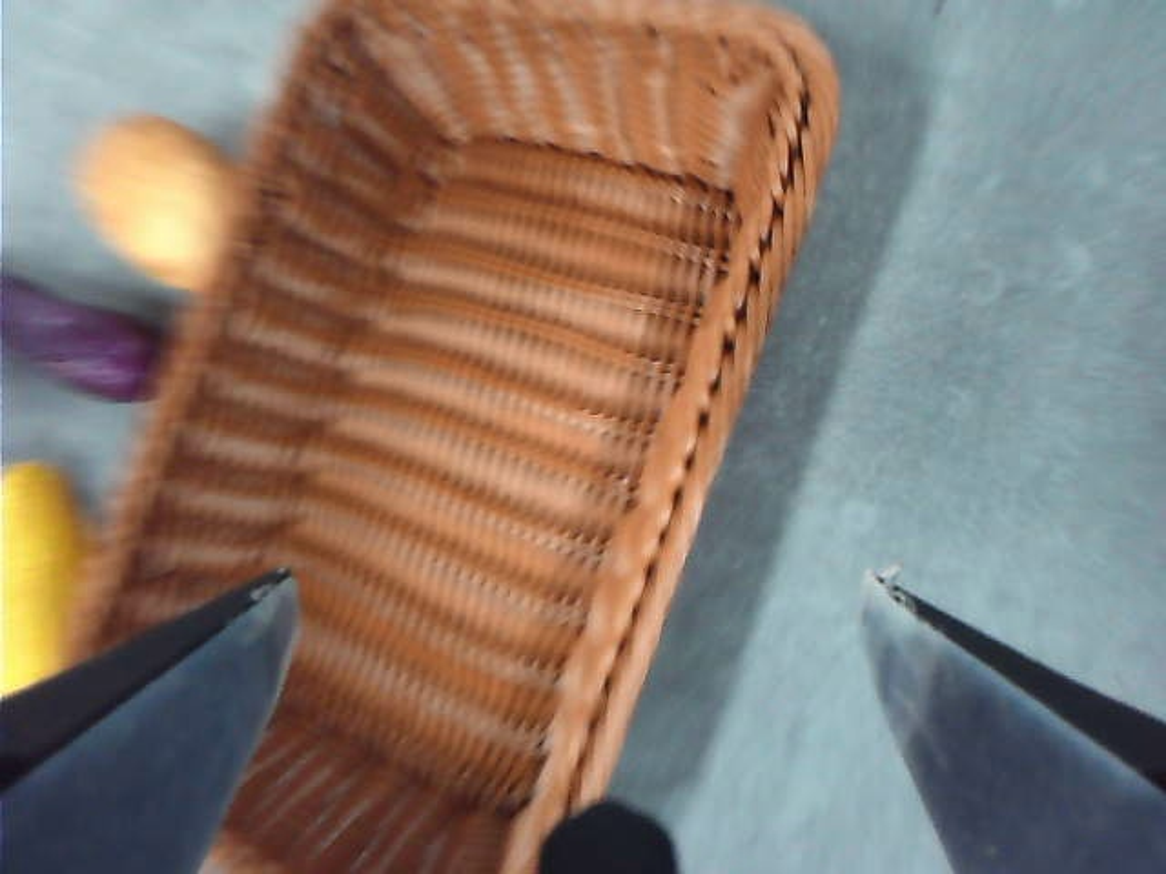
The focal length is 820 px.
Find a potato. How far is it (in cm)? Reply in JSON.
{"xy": [155, 199], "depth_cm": 30.7}
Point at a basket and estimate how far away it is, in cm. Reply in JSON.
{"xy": [494, 439], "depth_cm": 30.2}
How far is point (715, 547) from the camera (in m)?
0.275
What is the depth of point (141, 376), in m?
0.332
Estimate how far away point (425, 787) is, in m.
0.289
